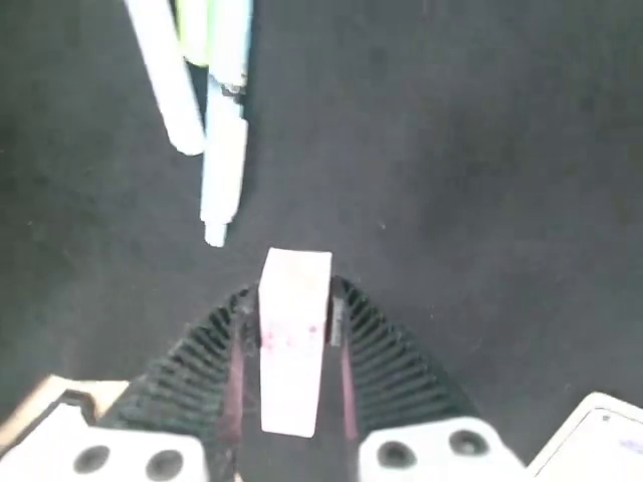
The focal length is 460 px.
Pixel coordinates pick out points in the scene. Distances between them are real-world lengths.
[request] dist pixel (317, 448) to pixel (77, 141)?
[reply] 20.7 centimeters
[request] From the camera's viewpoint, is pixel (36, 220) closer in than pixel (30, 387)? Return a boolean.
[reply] True
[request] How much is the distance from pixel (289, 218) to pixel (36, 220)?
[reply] 11.8 centimeters
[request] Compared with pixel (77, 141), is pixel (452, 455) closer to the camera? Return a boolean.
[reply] True
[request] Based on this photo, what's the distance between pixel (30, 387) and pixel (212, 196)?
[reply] 15.3 centimeters
